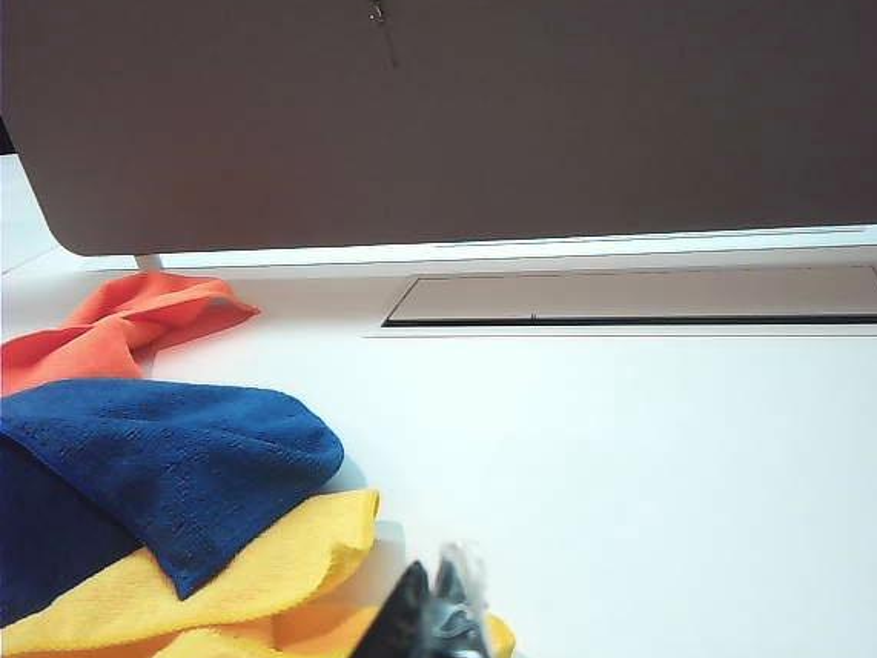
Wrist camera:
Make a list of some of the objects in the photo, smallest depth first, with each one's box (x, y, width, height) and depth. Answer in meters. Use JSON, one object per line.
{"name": "blue cloth", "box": [0, 378, 344, 246], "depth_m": 0.302}
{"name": "orange cloth", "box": [0, 271, 258, 124], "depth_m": 0.535}

